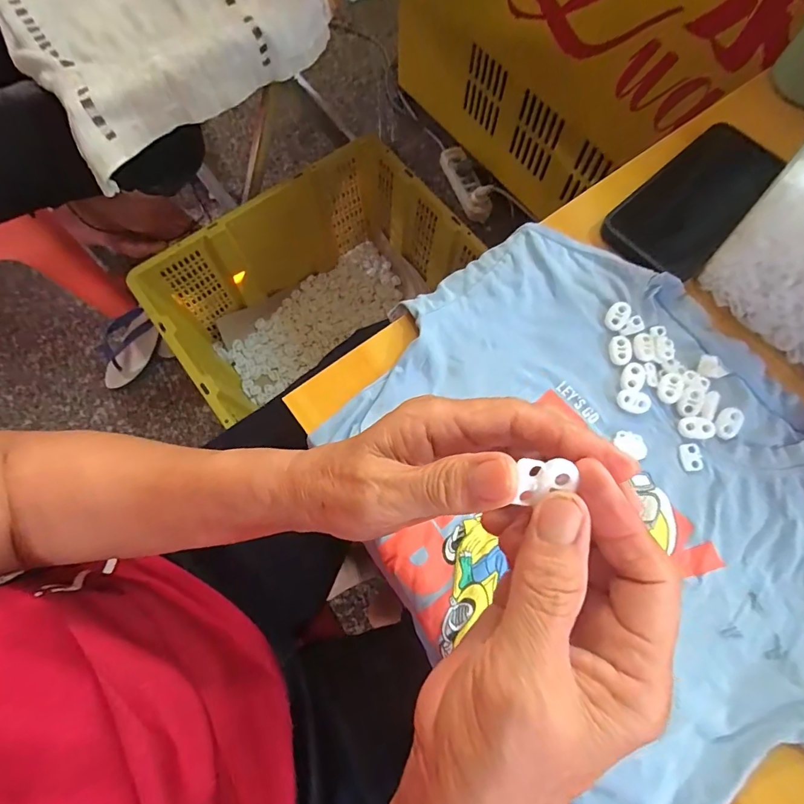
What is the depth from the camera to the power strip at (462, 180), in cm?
103.0
